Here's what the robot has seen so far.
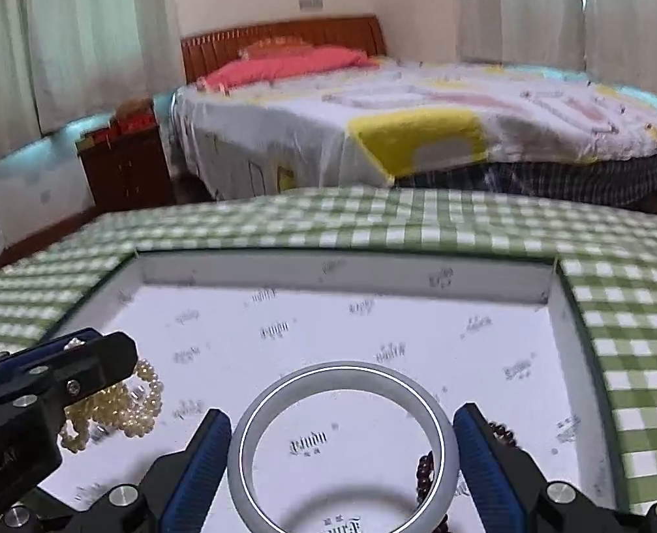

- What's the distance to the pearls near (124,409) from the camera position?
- 132 mm
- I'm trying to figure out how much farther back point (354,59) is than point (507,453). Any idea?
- 1971 mm
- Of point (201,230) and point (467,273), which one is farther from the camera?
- Point (201,230)
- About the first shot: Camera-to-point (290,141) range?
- 648 mm
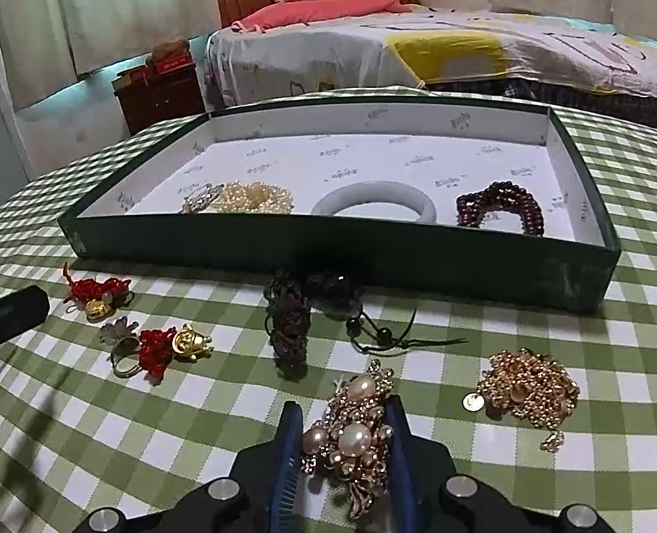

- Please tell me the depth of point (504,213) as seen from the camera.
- 217 mm
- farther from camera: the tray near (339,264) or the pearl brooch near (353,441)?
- The tray
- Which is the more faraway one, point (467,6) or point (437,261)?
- Point (467,6)
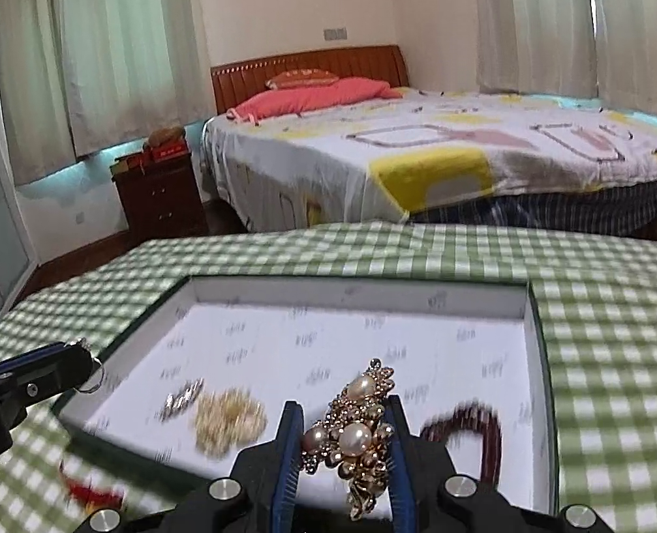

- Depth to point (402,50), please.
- 2673 mm
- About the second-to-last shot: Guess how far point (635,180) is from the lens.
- 246 mm
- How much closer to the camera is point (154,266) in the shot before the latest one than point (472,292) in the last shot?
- 83 mm
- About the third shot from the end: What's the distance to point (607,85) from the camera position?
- 1231 mm
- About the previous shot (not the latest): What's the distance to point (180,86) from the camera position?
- 1952 mm
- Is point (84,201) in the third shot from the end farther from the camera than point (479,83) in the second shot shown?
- Yes
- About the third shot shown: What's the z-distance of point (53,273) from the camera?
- 2105 mm
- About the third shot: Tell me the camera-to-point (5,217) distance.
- 1865 mm
